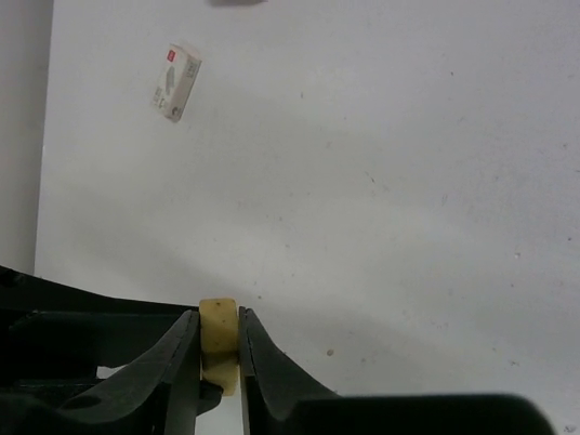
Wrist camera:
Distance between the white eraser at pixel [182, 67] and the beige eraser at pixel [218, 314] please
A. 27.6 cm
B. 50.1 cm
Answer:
A.
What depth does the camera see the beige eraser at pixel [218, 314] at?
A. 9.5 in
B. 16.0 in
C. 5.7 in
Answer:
C.
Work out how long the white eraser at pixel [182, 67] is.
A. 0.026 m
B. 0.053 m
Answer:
B.
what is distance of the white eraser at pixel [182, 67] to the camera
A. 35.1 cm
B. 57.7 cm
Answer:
A.
